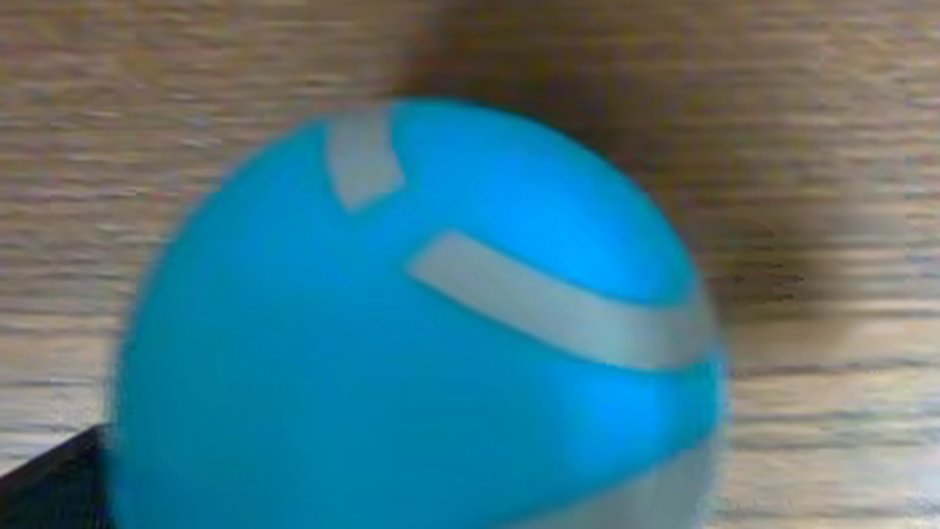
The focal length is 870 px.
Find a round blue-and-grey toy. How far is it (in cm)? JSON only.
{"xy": [417, 391], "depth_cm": 7.7}
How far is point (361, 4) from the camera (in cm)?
12.0
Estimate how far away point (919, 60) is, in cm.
11.3
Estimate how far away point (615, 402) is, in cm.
8.1
